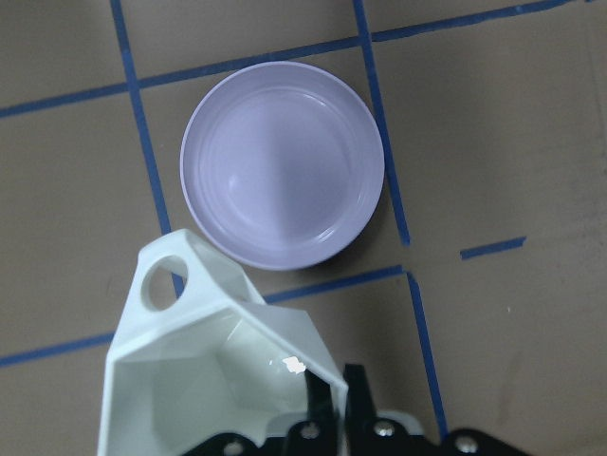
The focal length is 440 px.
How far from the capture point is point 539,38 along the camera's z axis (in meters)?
0.459

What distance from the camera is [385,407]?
470 millimetres

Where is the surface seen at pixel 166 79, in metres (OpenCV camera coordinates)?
(-0.141, -0.147, 0.437)

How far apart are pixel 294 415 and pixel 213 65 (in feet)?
1.200

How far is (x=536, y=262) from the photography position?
472mm

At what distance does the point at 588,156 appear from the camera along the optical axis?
0.470 metres

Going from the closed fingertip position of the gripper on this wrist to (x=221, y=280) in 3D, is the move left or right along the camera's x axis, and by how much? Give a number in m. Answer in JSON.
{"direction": "left", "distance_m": 0.051}

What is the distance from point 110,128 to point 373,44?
278 millimetres

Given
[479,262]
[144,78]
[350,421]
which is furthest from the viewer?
[479,262]

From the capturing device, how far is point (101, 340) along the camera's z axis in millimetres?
448

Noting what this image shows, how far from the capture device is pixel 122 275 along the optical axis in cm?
44.5

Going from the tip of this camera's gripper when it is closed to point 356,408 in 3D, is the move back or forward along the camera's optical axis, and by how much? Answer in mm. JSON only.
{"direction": "back", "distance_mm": 34}

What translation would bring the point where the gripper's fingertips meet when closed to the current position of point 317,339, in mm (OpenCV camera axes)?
(-8, -10, 31)

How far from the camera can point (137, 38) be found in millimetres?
433

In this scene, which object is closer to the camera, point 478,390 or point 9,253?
point 9,253

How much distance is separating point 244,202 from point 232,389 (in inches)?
9.24

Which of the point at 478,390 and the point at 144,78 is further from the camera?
the point at 478,390

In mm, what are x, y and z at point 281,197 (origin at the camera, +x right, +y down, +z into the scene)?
(-27, -31, 446)

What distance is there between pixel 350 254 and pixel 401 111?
15.7cm

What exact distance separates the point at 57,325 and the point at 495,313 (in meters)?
0.457

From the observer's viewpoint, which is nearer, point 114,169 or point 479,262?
point 114,169

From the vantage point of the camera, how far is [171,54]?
1.430 ft

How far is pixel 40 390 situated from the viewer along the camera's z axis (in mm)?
446

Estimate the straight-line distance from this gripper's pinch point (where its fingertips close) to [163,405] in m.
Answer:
0.082

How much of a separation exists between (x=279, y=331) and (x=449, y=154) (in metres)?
0.354

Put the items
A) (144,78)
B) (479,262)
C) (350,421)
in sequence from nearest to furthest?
(350,421), (144,78), (479,262)

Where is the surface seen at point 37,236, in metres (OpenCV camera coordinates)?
(-0.270, 0.009, 0.437)
